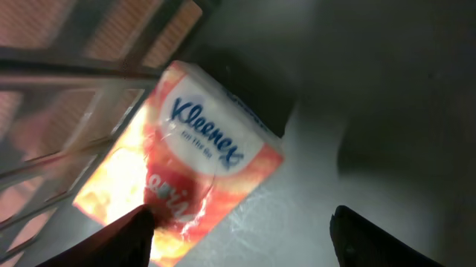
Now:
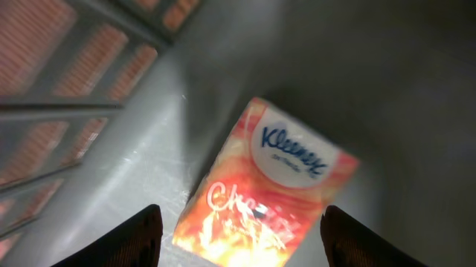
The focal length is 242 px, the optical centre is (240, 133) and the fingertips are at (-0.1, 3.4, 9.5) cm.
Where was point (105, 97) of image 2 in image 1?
[143, 65]
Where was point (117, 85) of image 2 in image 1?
[156, 50]
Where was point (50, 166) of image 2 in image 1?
[83, 141]
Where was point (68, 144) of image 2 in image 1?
[102, 117]
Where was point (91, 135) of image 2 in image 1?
[127, 108]
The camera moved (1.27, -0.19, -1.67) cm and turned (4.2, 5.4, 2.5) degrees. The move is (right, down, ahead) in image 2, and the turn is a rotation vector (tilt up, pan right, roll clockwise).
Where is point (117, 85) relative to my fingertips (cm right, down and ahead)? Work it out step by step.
Same point in image 1: (156, 50)
Lens distortion: small
With the camera's turn undone = (156, 50) rotated by (-4.2, -5.4, -2.5) degrees = (128, 71)
Parallax in y = 71 - 85 = -14 px
Pixels from centre = 71 - 133 = -62 px
Depth = (focal length * move down - pixels from centre * move ahead) / parallax = (242 * (-0.19) - (-62) * (-1.67)) / (-14) = (-45.98 - 103.54) / (-14) = -149.52 / (-14) = 10.7 cm
Right of the camera = (x - centre x) * depth / focal length = (117 - 240) * 10.7 / 242 = -5.4 cm
Down from the camera = (y - centre y) * depth / focal length = (85 - 133) * 10.7 / 242 = -2.1 cm
From the fingertips = (right, down, depth) - fingertips = (-5.4, -2.1, 10.7) - (-0.1, 3.4, 9.5) = (-5.3, -5.5, 1.2) cm
Between the fingers? no
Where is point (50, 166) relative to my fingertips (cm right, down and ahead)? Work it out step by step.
Same point in image 1: (83, 141)
Lens distortion: small
With the camera's turn undone = (83, 141) rotated by (-4.2, -5.4, -2.5) degrees = (48, 168)
Parallax in x = 48 - 50 = -2 px, too small to triangulate
Estimated depth ~ 9.9 cm
Right of the camera = (x - centre x) * depth / focal length = (50 - 240) * 9.9 / 242 = -7.8 cm
Down from the camera = (y - centre y) * depth / focal length = (166 - 133) * 9.9 / 242 = 1.3 cm
From the fingertips = (right, down, depth) - fingertips = (-7.8, 1.3, 9.9) - (-0.1, 3.4, 9.5) = (-7.7, -2.1, 0.4) cm
Between the fingers? no
